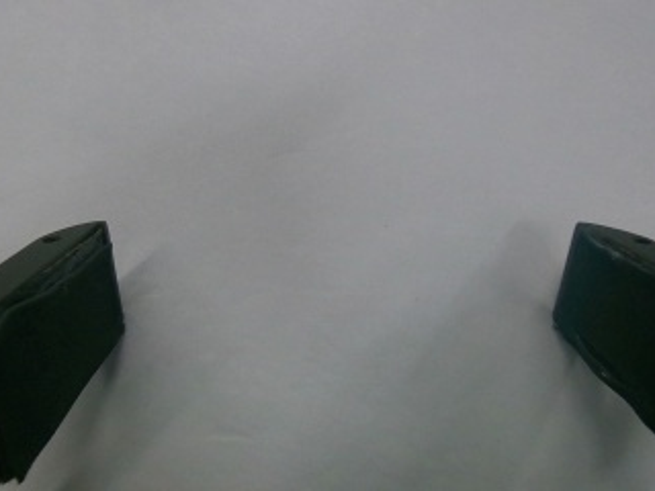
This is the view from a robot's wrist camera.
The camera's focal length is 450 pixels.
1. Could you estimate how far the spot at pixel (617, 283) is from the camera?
Approx. 0.07 m
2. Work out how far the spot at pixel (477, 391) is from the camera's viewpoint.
Approx. 0.09 m
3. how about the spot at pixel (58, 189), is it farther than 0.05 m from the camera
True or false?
True
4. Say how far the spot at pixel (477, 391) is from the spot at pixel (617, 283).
Approx. 0.03 m
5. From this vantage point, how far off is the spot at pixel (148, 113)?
Approx. 0.11 m
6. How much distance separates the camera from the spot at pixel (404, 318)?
Approx. 0.10 m
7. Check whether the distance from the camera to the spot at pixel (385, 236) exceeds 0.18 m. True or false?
False
